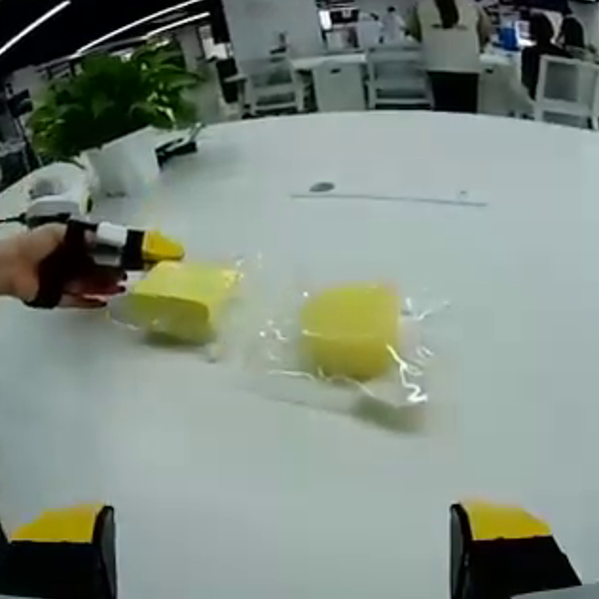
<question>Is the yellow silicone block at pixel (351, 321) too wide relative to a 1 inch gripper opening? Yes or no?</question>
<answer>Yes.</answer>
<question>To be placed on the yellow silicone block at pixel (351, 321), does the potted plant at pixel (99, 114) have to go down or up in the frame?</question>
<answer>Down.</answer>
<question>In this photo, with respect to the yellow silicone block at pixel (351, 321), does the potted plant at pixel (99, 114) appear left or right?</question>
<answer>Left.</answer>
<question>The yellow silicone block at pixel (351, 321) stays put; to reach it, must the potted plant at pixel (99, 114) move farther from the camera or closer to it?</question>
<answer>Closer.</answer>
